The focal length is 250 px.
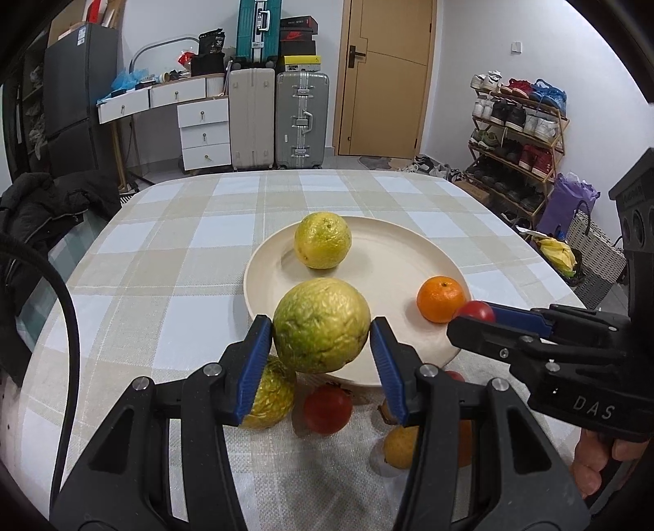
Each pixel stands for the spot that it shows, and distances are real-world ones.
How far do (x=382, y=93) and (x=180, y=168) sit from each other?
8.556 ft

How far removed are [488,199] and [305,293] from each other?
7.347 feet

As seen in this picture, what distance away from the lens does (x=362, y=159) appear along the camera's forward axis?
298.7cm

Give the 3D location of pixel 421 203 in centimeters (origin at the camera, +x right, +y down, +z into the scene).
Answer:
(20.9, -11.0, 48.4)

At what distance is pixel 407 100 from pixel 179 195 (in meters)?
3.327

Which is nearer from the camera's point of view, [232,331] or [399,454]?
[399,454]

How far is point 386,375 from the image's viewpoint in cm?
8.7

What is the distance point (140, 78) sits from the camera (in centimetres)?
167.0

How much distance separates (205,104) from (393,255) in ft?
7.883

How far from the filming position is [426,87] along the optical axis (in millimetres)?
2614

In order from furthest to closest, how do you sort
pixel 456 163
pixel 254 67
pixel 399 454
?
pixel 456 163 → pixel 254 67 → pixel 399 454

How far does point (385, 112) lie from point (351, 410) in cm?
340.5

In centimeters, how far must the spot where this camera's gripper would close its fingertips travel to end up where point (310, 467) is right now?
11.5

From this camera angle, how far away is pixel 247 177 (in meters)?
0.544

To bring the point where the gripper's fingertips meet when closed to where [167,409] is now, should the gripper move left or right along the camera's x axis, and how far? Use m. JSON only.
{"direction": "left", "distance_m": 0.050}

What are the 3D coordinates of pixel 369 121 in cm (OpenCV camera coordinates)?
(62.6, -172.2, 284.8)

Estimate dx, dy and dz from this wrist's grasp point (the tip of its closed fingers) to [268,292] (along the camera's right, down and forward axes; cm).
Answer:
(-5.4, 0.3, 12.7)

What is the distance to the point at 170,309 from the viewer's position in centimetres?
23.4

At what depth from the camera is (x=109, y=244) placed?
310 mm

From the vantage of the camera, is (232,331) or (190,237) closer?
(232,331)

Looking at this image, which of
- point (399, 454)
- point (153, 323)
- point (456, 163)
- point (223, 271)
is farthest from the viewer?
point (456, 163)

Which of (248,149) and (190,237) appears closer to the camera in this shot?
(190,237)

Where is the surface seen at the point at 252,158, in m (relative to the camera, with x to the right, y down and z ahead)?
(-0.683, -0.990, 2.335)

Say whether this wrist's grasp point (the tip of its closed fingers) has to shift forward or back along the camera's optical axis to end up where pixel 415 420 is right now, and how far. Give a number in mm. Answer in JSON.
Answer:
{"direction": "back", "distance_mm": 69}

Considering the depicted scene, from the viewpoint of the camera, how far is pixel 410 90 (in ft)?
8.631

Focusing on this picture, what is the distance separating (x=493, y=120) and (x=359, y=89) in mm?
1721

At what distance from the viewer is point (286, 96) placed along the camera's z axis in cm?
203.1
